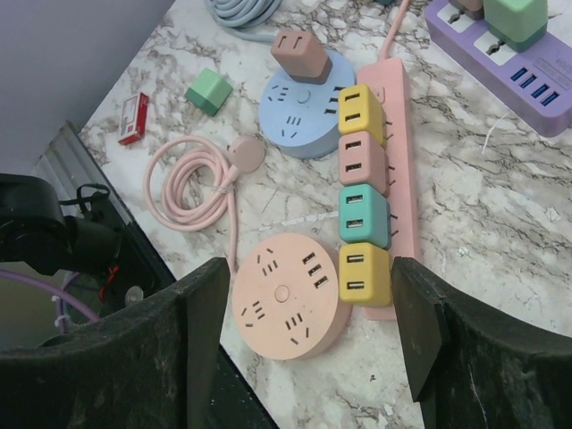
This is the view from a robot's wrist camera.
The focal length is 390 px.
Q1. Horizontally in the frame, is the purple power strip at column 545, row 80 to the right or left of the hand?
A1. Right

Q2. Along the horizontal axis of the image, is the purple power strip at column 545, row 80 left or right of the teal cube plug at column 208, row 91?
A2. Right

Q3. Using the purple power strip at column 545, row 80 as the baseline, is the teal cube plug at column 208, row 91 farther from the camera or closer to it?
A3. Farther

